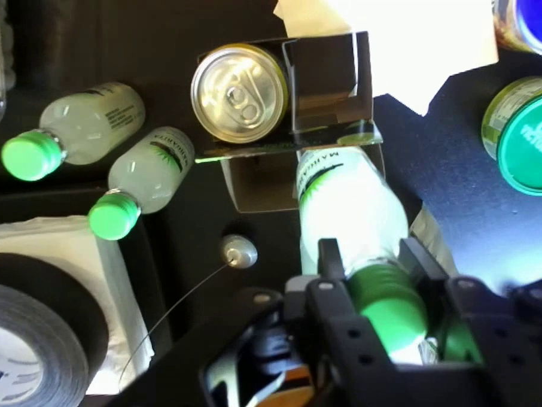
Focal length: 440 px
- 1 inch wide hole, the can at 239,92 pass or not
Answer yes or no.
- no
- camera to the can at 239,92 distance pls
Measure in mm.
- around 261 millimeters
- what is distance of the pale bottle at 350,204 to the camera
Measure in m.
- around 0.194 meters
